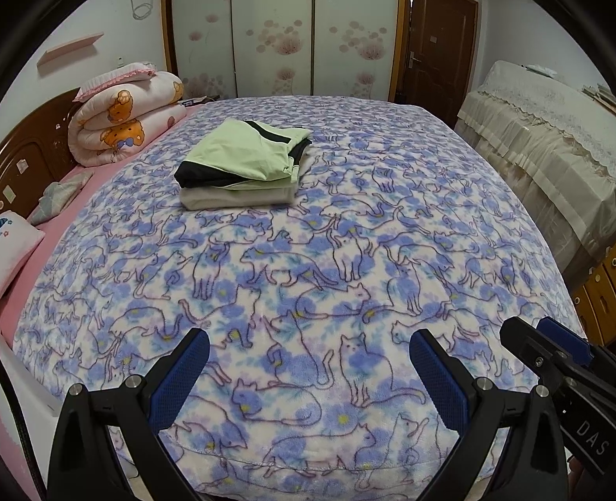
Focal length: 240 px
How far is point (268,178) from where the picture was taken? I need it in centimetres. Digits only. 46.0
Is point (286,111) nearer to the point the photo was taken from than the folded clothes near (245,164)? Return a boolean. false
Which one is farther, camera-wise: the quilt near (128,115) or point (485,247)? quilt near (128,115)
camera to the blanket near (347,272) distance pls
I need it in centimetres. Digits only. 39.6
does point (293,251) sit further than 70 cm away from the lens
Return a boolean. false
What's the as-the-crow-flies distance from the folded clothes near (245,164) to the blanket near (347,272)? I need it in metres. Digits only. 0.306
